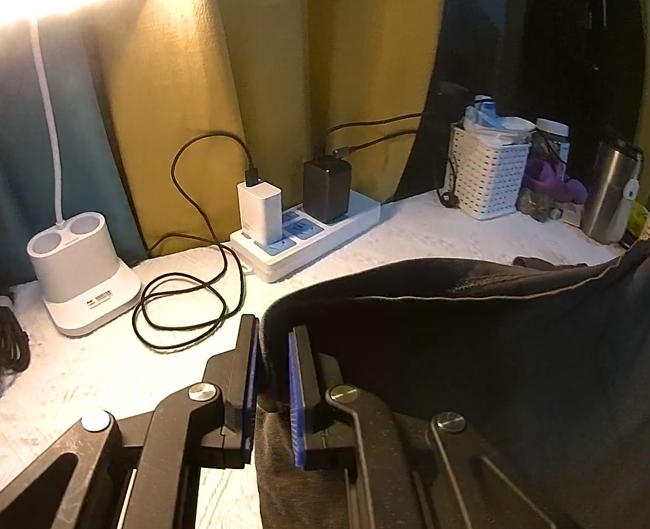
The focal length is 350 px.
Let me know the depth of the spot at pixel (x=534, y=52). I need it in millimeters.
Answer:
About 641 mm.
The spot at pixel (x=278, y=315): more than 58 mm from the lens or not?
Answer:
Yes.
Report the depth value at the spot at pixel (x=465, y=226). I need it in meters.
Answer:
About 0.450 m.
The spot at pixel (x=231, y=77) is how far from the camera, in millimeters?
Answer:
About 263 mm.
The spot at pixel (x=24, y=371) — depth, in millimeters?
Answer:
About 210 mm.
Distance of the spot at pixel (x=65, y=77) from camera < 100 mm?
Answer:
No.
